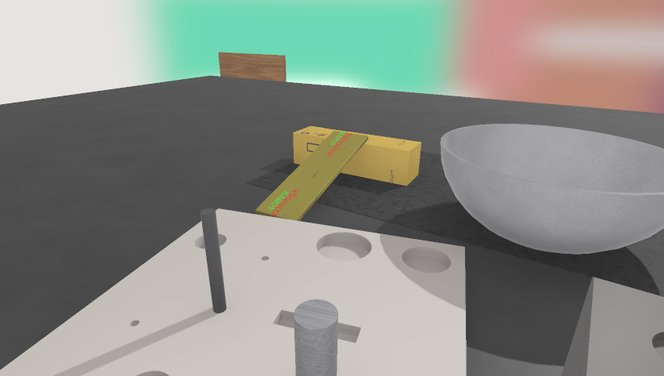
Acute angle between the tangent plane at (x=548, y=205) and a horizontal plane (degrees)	78°
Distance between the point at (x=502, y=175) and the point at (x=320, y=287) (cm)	12.7 cm
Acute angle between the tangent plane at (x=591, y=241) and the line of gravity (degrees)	33°
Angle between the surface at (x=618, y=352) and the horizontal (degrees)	0°
